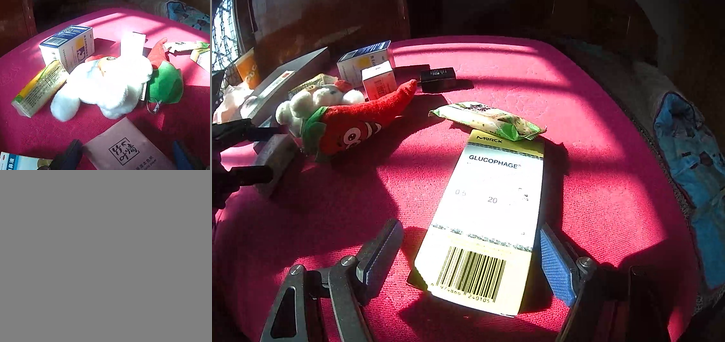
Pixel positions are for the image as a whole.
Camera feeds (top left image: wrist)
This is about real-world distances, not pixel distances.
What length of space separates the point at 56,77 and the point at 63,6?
5.527ft

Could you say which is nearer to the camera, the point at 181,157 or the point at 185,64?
the point at 181,157

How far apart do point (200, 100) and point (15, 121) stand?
0.852ft

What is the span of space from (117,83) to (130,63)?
25 millimetres

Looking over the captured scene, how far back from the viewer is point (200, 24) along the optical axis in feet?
3.148

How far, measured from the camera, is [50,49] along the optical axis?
0.631ft

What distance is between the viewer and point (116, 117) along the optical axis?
151 millimetres

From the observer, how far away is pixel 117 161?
8.5cm

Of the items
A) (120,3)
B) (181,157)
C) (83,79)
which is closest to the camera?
(181,157)

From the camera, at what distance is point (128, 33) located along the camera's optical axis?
20.8 cm

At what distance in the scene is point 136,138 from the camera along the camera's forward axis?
0.311 ft

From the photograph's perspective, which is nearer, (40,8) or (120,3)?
(40,8)

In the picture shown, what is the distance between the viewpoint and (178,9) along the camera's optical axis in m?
1.085

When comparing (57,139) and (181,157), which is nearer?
(181,157)

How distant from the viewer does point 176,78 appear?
137 mm

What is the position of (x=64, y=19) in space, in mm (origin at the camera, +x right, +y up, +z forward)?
(-414, 654, 1260)

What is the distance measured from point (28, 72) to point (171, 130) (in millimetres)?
251

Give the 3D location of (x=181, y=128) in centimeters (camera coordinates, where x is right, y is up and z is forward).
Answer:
(8.6, -4.9, 13.9)

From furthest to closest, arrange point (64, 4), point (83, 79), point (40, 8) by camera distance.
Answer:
point (64, 4)
point (40, 8)
point (83, 79)

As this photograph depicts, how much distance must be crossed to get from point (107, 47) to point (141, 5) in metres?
1.524

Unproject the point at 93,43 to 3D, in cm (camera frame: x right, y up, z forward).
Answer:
(-2.3, 7.5, 24.8)

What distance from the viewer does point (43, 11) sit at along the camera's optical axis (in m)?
1.360

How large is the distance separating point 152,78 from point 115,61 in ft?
0.143
